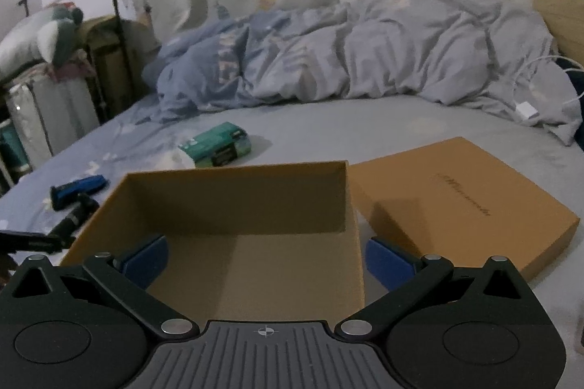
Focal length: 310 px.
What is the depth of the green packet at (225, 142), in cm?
63.5
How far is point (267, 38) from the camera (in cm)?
101.7
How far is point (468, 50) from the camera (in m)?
0.687
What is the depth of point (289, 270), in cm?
34.6
